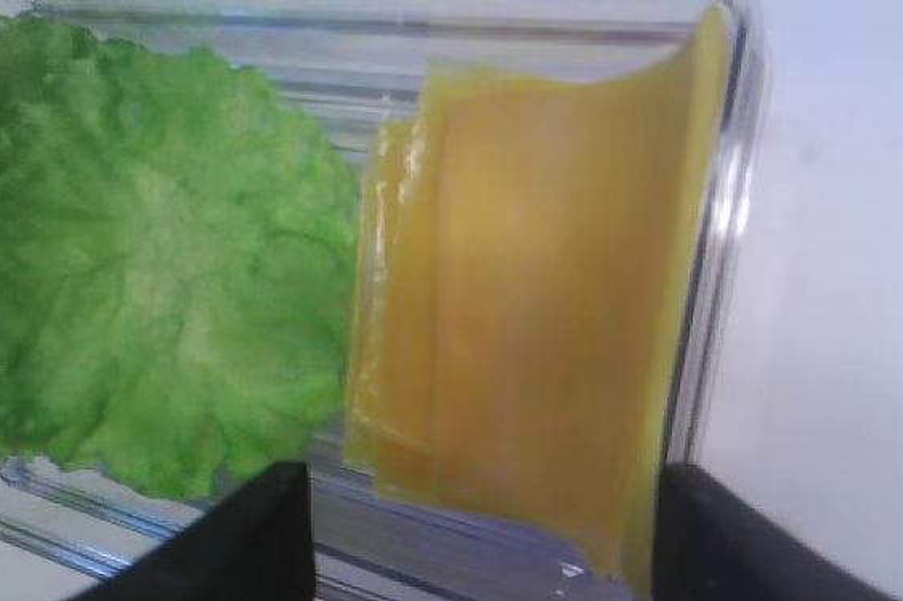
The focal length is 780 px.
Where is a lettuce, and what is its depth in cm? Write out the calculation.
Pixel: (162, 212)
Endpoints: (162, 55), (162, 496)
Span in the image = 496 - 55 = 441 px
Actual span ~ 11.7 cm
Distance from the camera = focal length * actual span / span in the image = 780 * 11.7 / 441 = 20.7 cm
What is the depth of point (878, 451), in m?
0.18
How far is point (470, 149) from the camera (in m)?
0.17
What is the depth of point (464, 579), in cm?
21.5
